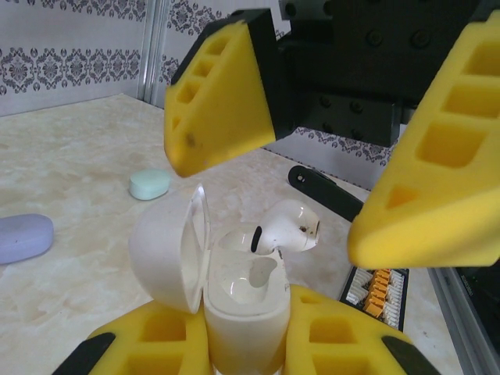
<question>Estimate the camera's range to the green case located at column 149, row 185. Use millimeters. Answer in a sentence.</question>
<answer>Looking through the camera, the green case located at column 149, row 185 is about 403 millimeters away.</answer>
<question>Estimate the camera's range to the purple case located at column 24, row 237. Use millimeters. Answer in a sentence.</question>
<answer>Looking through the camera, the purple case located at column 24, row 237 is about 271 millimeters away.</answer>
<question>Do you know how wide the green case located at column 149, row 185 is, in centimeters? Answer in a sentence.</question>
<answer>To grasp the green case located at column 149, row 185, the gripper must open about 5.3 centimeters.</answer>
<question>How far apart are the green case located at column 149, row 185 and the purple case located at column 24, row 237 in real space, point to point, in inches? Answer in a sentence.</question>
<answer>The green case located at column 149, row 185 and the purple case located at column 24, row 237 sit about 6.2 inches from each other.</answer>
